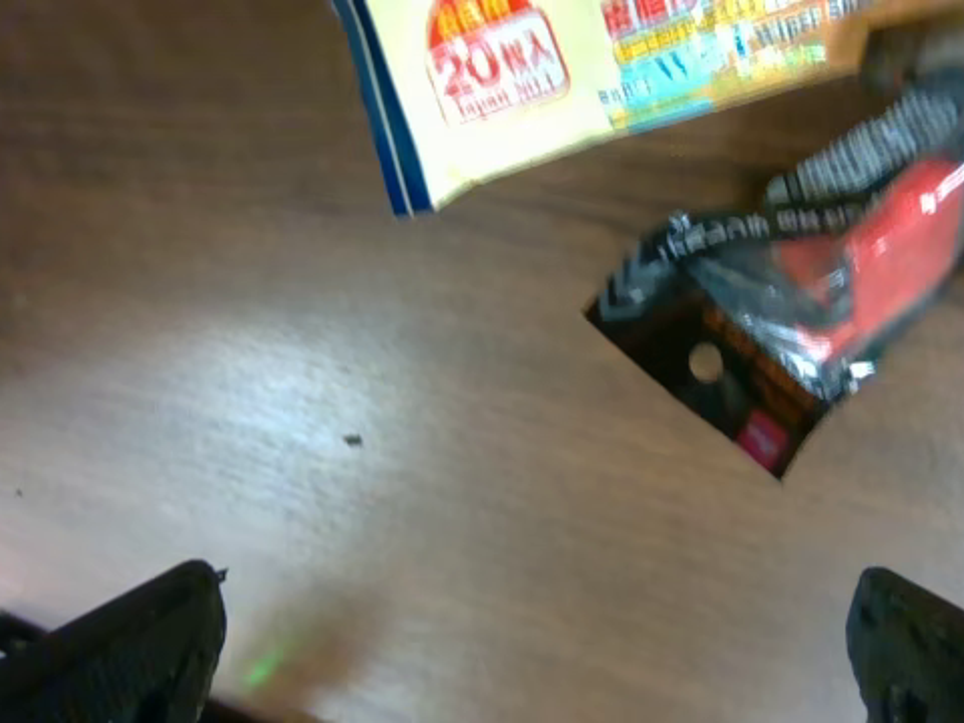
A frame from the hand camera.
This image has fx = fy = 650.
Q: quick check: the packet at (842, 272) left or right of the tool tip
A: Right.
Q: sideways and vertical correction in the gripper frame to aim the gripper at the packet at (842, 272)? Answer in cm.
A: Right 7.0 centimetres and up 2.8 centimetres.
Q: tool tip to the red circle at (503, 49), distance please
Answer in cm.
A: 13.6 centimetres.
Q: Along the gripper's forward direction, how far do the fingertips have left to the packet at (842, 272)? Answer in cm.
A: 7.2 centimetres.
